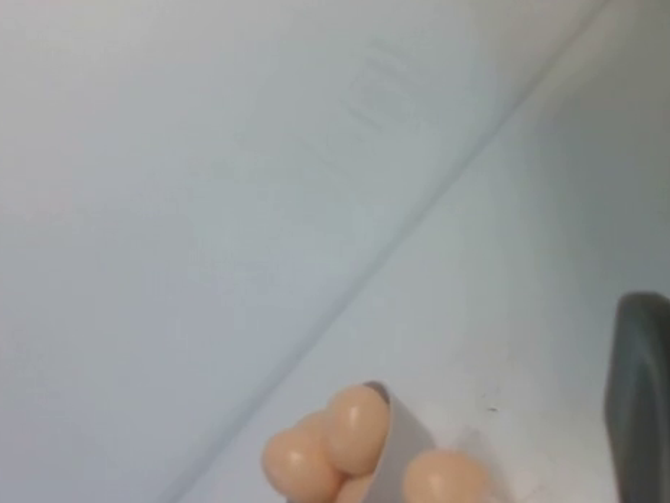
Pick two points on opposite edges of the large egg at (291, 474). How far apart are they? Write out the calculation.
Actual span ≈ 4.1 cm
Edges: (271, 486), (326, 456)
Span in the image = √((326 - 271)² + (486 - 456)²) = 63 px
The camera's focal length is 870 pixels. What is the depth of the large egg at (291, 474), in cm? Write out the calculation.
Depth = focal length · actual span / span in the image = 870 · 4.1 / 63 = 56.6 cm
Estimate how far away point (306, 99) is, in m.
0.74
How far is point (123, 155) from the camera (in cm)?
76.0
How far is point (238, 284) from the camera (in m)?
0.83
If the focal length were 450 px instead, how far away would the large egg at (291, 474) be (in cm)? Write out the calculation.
Depth = focal length · actual span / span in the image = 450 · 4.1 / 63 = 29.3 cm
